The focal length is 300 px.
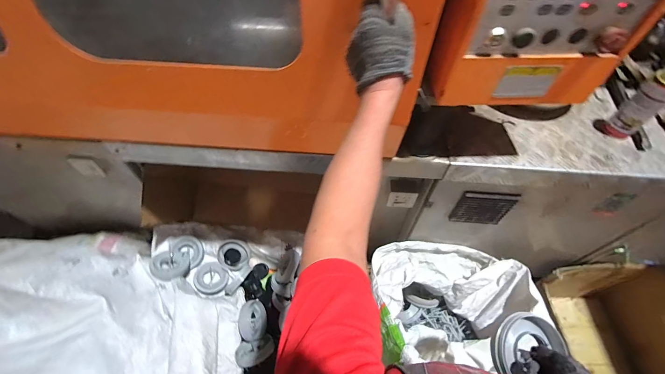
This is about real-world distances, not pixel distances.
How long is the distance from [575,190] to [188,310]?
1221mm

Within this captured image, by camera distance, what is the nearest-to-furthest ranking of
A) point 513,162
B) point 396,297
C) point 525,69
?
point 525,69 → point 513,162 → point 396,297

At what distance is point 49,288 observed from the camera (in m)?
0.94

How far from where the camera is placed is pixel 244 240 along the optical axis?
1.28 m

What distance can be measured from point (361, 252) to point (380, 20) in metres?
0.27

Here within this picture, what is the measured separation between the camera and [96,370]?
0.93m

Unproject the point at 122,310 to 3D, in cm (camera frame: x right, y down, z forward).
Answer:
(-71.9, 42.2, 101.3)

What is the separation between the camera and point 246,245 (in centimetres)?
126.2

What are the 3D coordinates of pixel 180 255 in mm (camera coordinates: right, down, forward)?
(-629, 286, 1227)

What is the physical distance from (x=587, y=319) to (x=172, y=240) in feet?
6.25

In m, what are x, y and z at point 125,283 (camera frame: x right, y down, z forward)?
(-0.751, 0.350, 1.072)

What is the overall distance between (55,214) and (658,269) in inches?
97.56

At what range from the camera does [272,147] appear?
2.397 feet

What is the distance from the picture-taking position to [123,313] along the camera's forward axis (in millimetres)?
1009

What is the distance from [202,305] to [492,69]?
111.7 cm

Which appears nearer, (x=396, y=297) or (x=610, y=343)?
(x=396, y=297)

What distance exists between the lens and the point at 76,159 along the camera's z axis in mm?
923

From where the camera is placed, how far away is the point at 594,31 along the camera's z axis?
469 millimetres

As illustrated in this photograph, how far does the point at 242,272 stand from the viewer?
47.82 inches

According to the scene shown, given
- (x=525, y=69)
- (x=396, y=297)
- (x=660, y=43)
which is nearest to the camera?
(x=525, y=69)

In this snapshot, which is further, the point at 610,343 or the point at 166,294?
the point at 610,343

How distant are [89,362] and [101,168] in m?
0.61

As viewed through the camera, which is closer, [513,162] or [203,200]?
[513,162]
